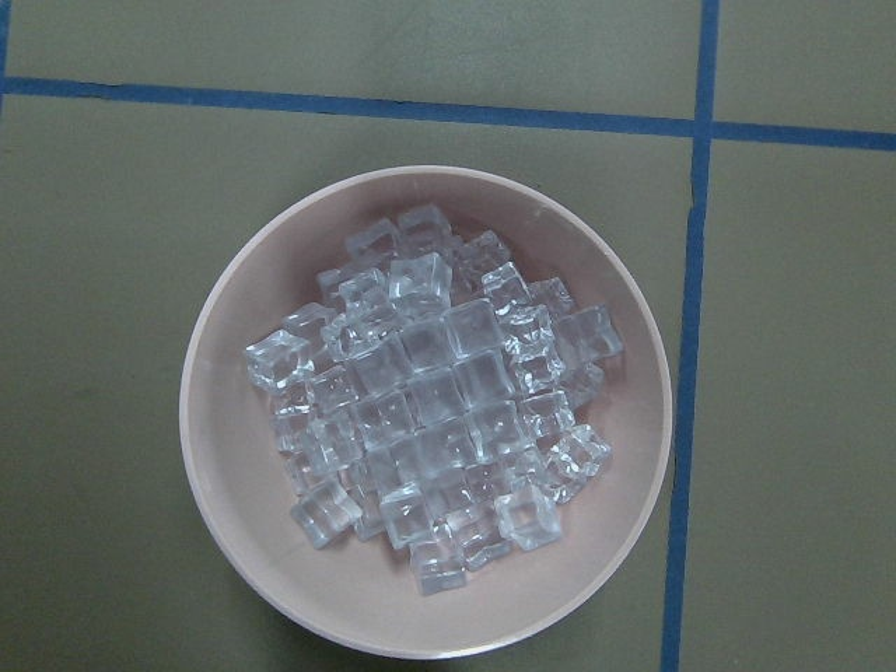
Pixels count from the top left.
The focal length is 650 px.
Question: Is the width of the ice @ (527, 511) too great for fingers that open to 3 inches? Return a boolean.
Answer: false

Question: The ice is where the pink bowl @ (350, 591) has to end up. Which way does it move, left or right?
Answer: right

